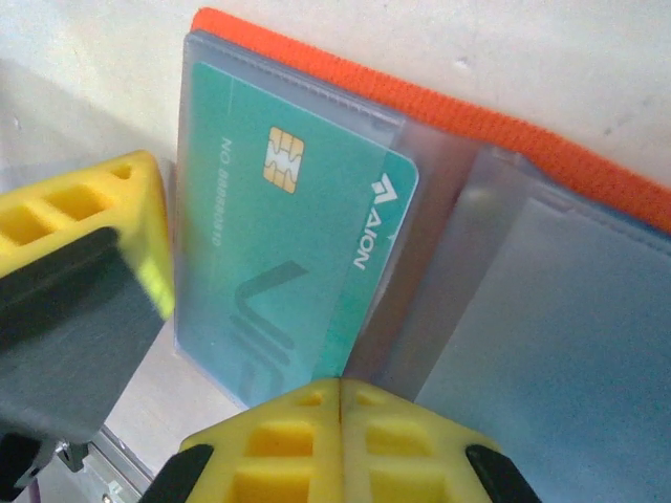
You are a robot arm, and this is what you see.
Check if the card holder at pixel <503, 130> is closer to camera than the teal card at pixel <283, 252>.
Yep

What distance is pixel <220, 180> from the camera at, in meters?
Its depth is about 0.095 m.

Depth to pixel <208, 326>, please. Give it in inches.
Approximately 4.7 in.

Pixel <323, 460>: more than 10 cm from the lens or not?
Nope

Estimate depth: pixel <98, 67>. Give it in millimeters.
Roughly 118 mm.

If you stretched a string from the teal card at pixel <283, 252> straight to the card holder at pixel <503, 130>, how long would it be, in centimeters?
About 5.0 cm apart.

